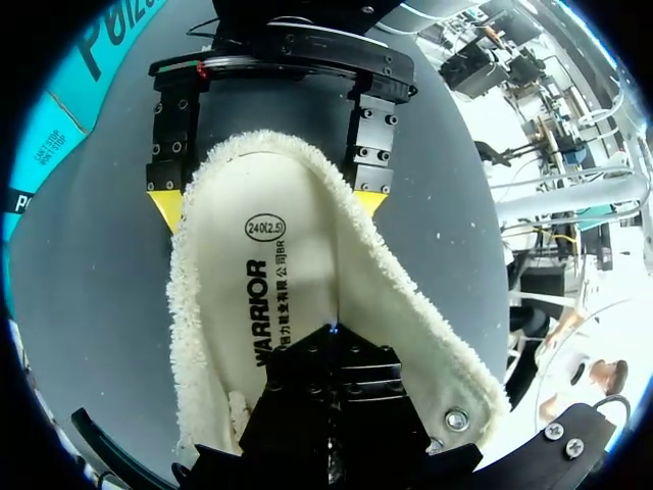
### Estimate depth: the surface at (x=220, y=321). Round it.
Looks like 8cm.

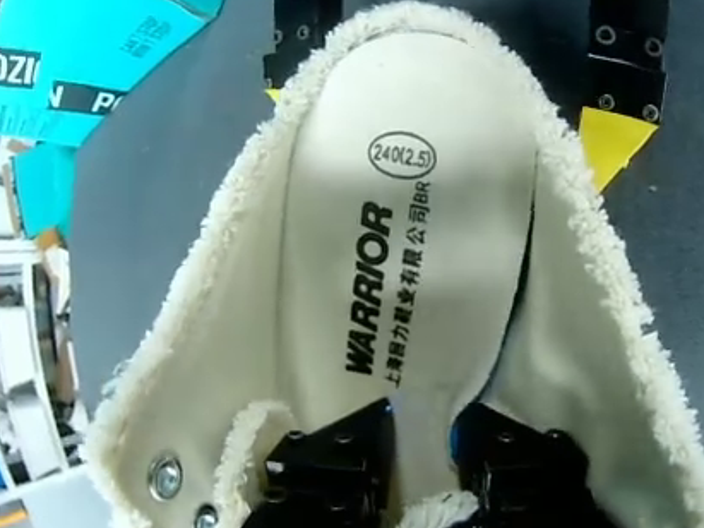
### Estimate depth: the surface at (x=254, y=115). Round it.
Looks like 16cm.

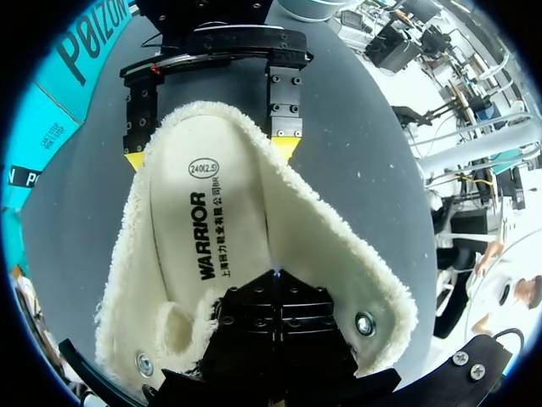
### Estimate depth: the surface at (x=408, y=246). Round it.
Looks like 16cm.

